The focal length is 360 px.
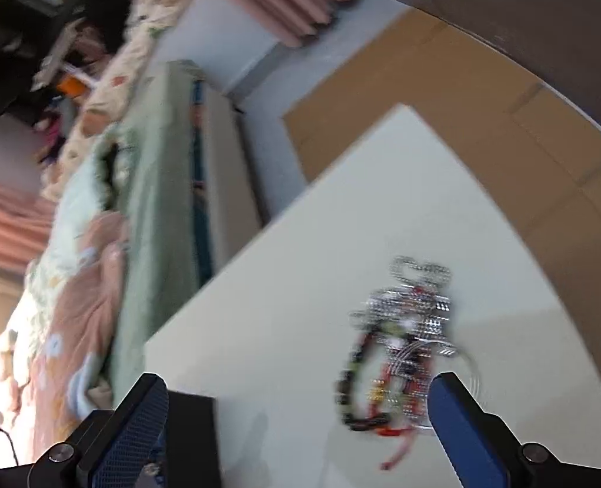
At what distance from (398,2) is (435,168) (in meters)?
1.271

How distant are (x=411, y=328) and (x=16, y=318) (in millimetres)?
1772

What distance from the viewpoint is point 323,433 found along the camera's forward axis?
215 mm

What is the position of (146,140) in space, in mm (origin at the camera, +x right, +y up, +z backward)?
(-432, 301, -939)

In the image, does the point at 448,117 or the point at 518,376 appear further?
the point at 448,117

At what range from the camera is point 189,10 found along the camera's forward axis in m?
1.281

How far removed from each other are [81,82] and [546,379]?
199.4 centimetres

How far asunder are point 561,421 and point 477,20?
3.019 feet

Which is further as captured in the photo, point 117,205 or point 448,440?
point 117,205

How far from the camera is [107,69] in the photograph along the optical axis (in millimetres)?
1417

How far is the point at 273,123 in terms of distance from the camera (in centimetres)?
136.8

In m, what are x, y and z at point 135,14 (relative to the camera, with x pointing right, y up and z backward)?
(-0.773, 1.122, -1.357)

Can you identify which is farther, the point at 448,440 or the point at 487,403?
the point at 487,403

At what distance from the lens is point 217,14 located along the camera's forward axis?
4.375 feet

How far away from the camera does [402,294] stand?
21.5 centimetres

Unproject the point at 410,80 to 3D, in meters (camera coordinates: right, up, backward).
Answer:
(0.309, 0.469, -0.922)

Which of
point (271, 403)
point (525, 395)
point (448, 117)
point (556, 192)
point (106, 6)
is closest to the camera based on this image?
point (525, 395)

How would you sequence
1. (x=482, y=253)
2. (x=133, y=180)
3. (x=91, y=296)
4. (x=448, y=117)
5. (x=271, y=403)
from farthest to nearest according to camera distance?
(x=133, y=180) → (x=448, y=117) → (x=91, y=296) → (x=271, y=403) → (x=482, y=253)

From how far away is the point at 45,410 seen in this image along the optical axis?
1.720 ft

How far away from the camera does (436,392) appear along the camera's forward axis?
0.323 ft

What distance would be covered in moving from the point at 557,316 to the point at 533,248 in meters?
0.488

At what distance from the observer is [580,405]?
0.116 m

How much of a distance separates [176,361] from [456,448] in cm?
35.8
